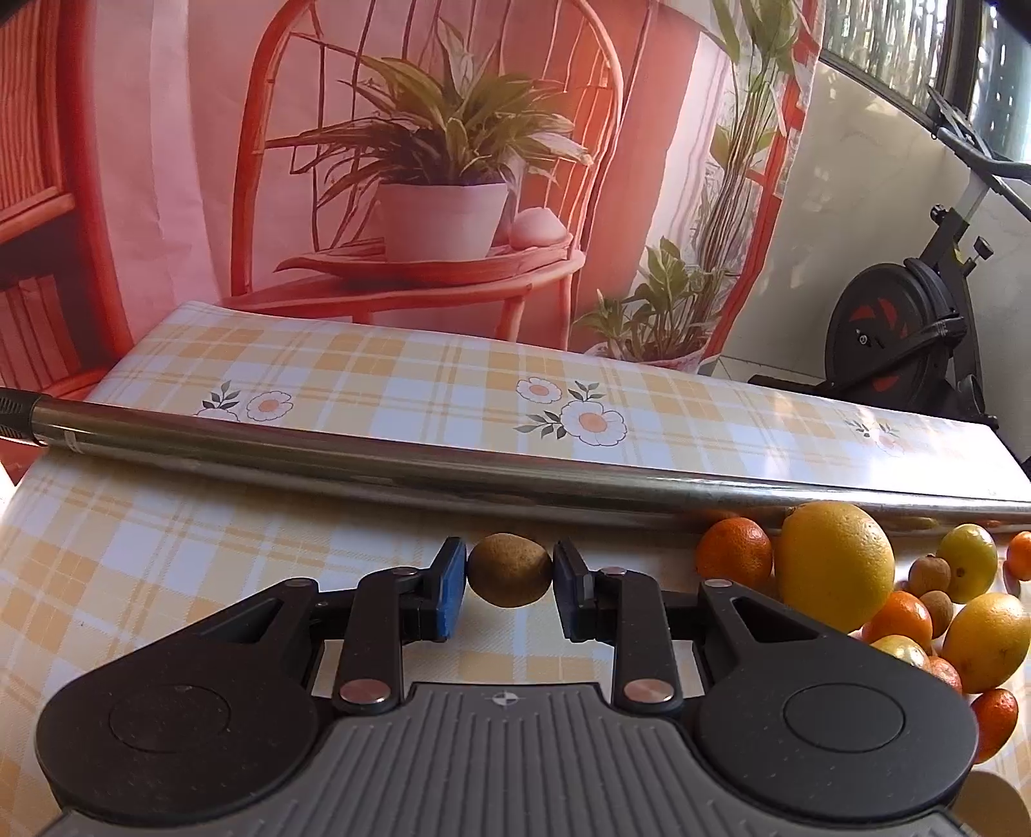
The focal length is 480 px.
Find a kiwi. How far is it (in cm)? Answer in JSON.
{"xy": [506, 568], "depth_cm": 13.7}
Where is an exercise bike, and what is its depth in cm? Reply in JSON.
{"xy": [900, 320], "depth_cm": 88.5}
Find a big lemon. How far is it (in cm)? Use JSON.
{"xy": [832, 556], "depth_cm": 15.4}
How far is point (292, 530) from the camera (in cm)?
18.5
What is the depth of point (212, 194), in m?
0.308
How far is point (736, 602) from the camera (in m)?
0.085
